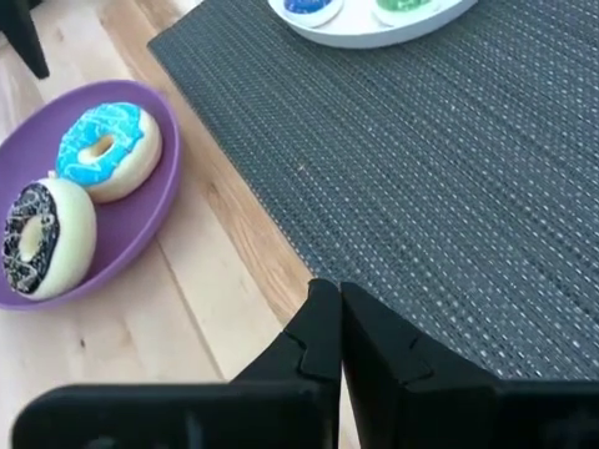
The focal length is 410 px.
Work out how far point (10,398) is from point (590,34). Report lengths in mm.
447
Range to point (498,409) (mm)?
36
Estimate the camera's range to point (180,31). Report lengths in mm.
388
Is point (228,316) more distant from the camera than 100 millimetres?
yes
